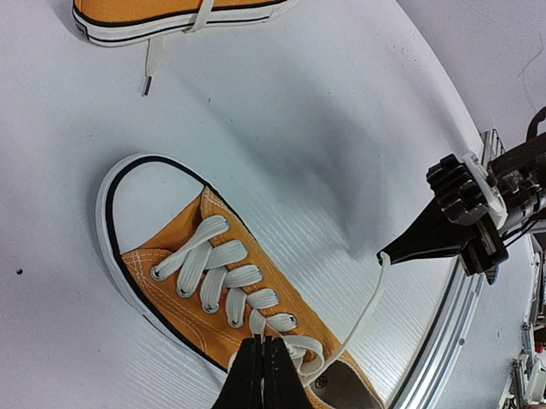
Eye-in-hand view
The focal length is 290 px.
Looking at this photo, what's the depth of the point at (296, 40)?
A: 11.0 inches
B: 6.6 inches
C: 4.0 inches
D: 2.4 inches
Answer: A: 11.0 inches
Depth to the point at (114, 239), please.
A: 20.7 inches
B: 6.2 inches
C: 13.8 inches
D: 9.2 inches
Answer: B: 6.2 inches
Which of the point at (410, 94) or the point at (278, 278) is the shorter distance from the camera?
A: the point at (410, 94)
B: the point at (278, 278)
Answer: B: the point at (278, 278)
